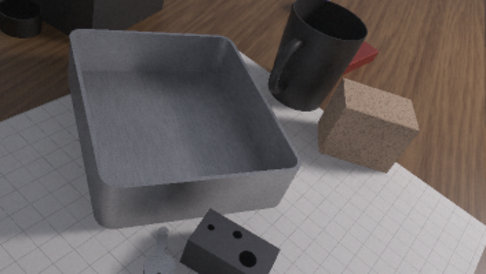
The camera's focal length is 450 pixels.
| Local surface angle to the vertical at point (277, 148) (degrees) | 0 |
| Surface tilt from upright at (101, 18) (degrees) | 0 |
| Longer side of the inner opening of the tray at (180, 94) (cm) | 18.5 |
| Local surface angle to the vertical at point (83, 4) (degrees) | 0 |
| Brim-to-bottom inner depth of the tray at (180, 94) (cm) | 4.7 |
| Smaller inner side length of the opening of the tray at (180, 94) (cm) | 15.9 |
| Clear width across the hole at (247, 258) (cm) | 1.4 |
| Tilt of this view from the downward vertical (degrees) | 49 |
